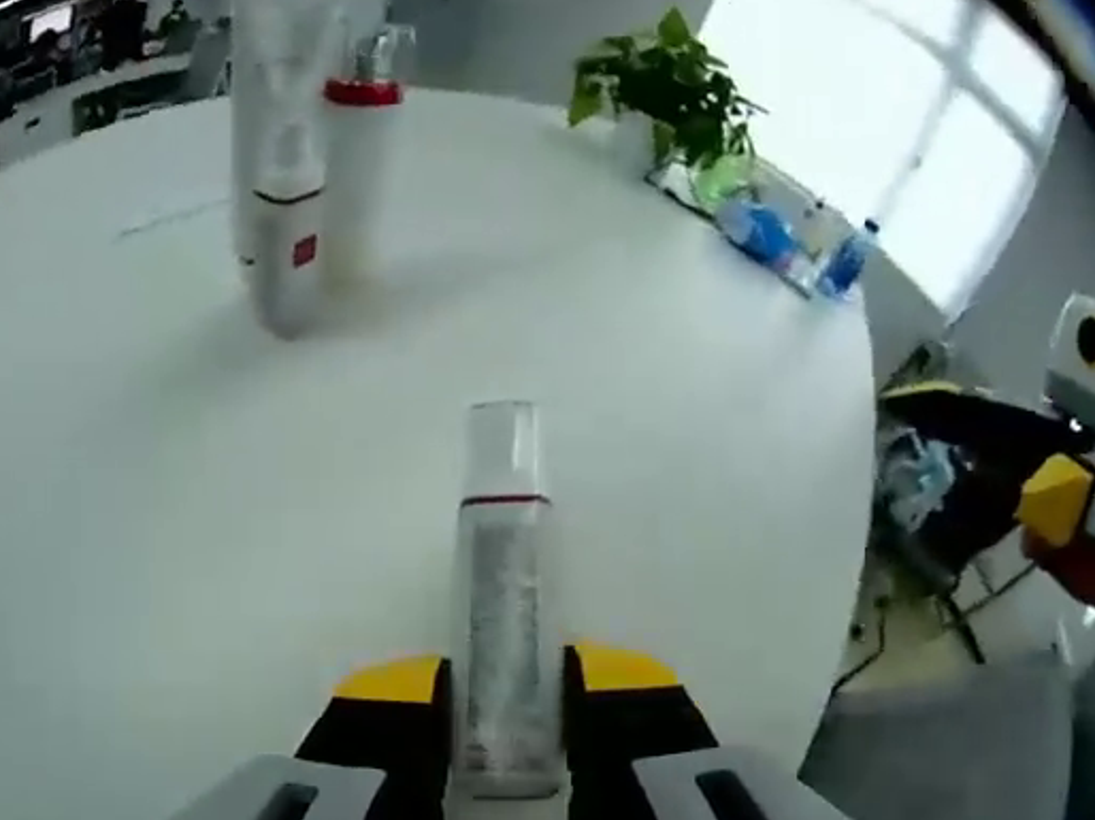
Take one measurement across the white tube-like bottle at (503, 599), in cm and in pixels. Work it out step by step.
Physical size ≈ 2.3 cm
Opposite edges: (456, 599), (550, 599)
Size in pixels = 550 − 456 = 94 px
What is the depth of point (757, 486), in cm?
26.4
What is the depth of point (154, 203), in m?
0.278
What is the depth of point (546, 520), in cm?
12.2
